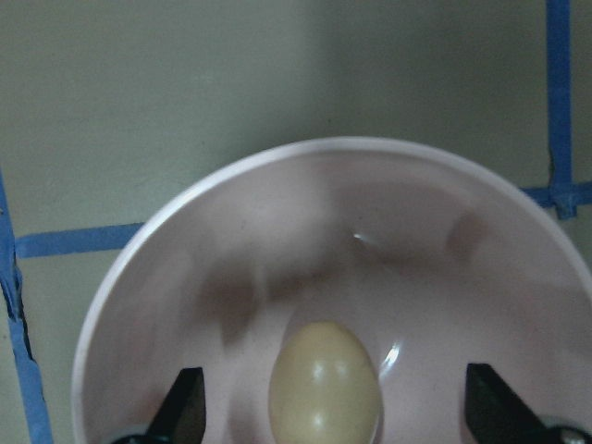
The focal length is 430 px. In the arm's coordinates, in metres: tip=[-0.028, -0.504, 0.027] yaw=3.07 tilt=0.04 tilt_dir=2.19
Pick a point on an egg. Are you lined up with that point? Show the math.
Egg: at (326, 398)
Spot straight below the gripper: (331, 376)
Offset right in the picture ≈ -0.003 m
Offset up in the picture ≈ -0.005 m
Picture right, in the arm's axes = (cos(yaw), sin(yaw)) = (cos(3.07), sin(3.07)) = (-0.997, 0.072)
Picture up, in the arm's axes = (-sin(yaw), cos(yaw)) = (-0.072, -0.997)
Move = offset right × picture right + offset up × picture up = -0.003 × (-0.997, 0.072) + (-0.005) × (-0.072, -0.997) = (0.003, 0.005) m
Target = tip + move = (-0.028, -0.504) + (0.003, 0.005) = (-0.025, -0.499) m
Distance to move = √(0.003² + 0.005²) = 0.006 m
Lined up (within 0.02 m)? 0.006 < 0.02, so yes
